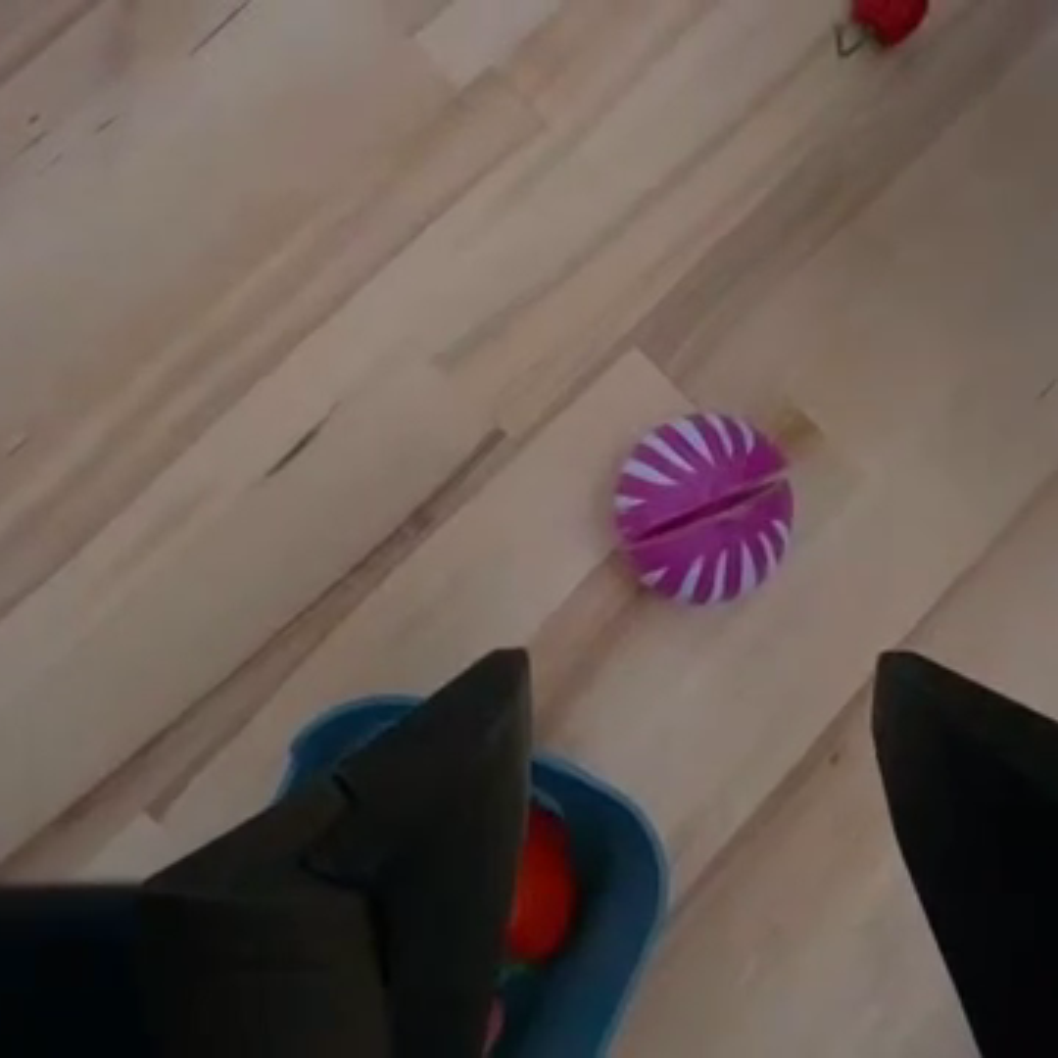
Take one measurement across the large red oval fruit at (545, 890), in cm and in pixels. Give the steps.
Real size ~ 4.0 cm
Opposite edges: (535, 959), (557, 817)
Apparent size = sqrt((557 - 535)**2 + (959 - 817)**2) = 144 px
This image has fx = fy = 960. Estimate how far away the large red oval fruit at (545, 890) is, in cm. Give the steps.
Distance from the camera = focal length * real size / apparent size = 960 * 4.0 / 144 = 26.7 cm
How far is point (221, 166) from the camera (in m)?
0.292
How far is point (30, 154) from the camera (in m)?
0.281
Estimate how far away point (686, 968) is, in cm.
30.7
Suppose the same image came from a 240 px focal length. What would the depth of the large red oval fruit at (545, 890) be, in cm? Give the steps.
Distance from the camera = focal length * real size / apparent size = 240 * 4.0 / 144 = 6.7 cm
